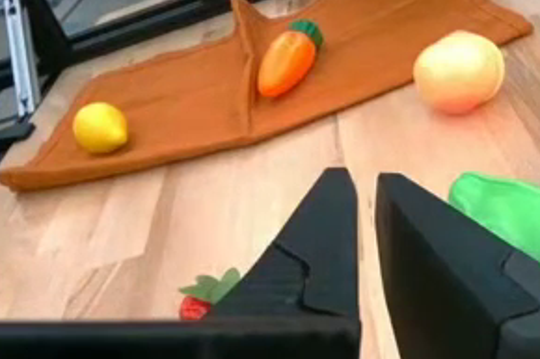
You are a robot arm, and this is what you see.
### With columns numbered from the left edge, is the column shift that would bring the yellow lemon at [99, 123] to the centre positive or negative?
positive

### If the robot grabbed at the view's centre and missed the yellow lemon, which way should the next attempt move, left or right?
left

